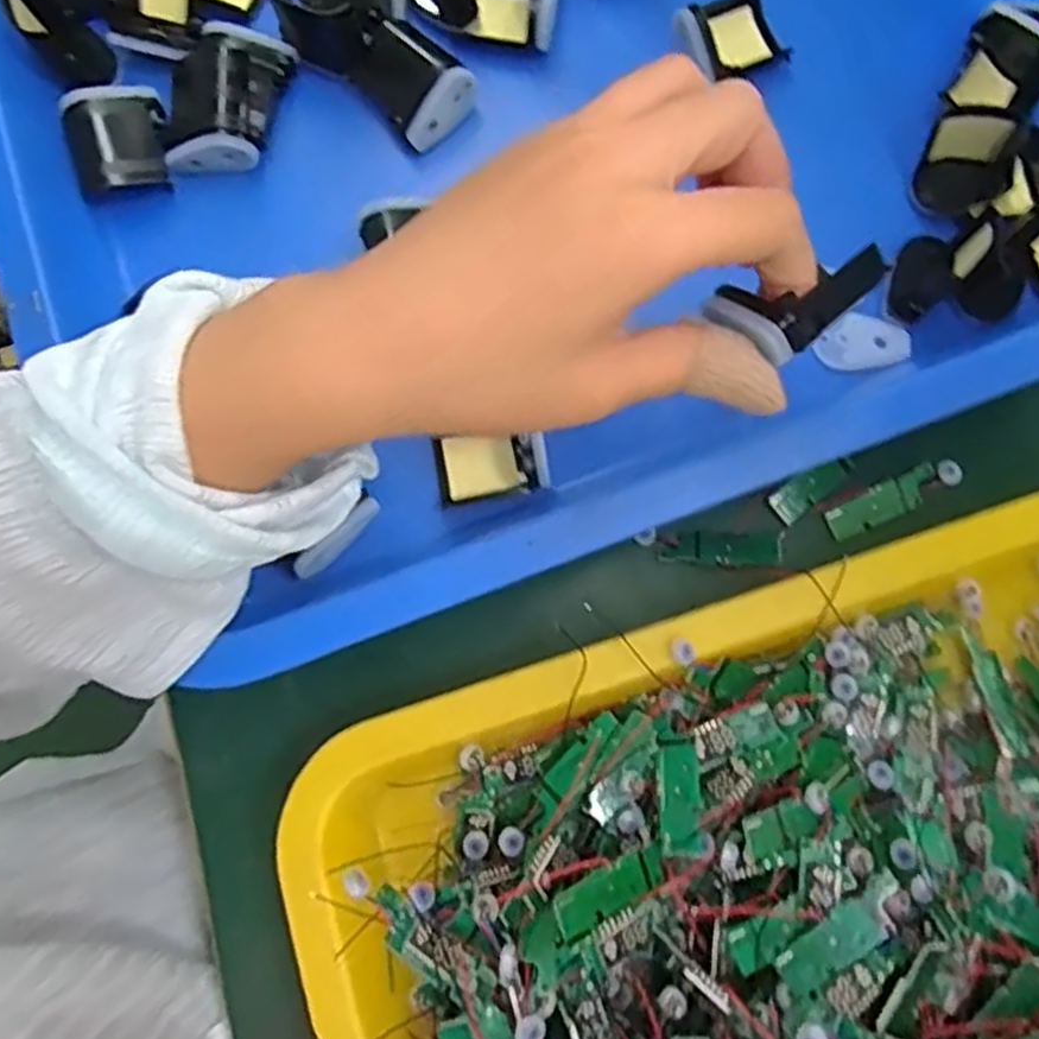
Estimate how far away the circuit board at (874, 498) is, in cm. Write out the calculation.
Edge pixels: (828, 531), (937, 476)
Physical size ≈ 4.5 cm
Size in pixels = √((937 - 828)² + (531 - 476)²) = 122 px
Focal length ≈ 840 px
Distance from the camera = focal length × physical size / size in pixels = 840 × 4.5 / 122 = 31.0 cm
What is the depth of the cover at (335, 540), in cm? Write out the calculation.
Edge pixels: (296, 576), (378, 503)
Physical size ≈ 3.9 cm
Size in pixels = √((378 - 296)² + (576 - 503)²) = 110 px
Distance from the camera = focal length × physical size / size in pixels = 840 × 3.9 / 110 = 29.8 cm
